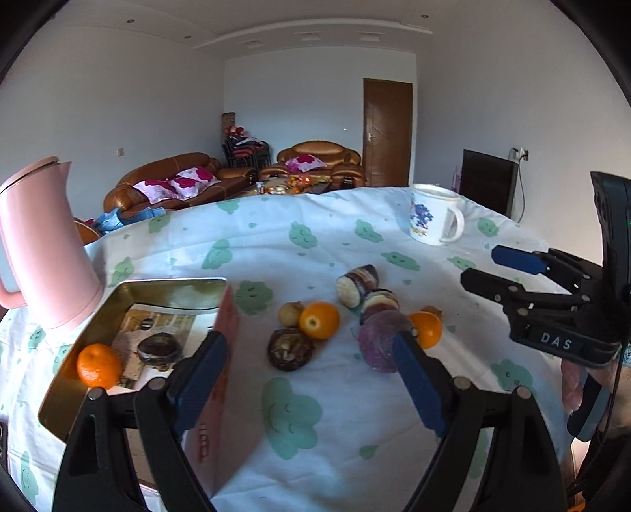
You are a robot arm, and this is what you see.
Query: Depth reading at the point at (206,311)?
Result: 24.9 cm
Query: Compute the depth of the point at (240,260) in camera coordinates.
Result: 34.8 cm
Query: Tell me the distance from the viewpoint to the point at (156,180).
Result: 220.6 cm
Query: Would the point at (390,390) be farther from the viewpoint than the point at (445,88)? Yes or no?
Result: no
Query: Less than 20 cm from the camera: is that where the point at (269,408) is? Yes or no?
Result: yes
Query: Checking: how far is the point at (445,88) from the point at (269,408)?
Result: 368.3 cm
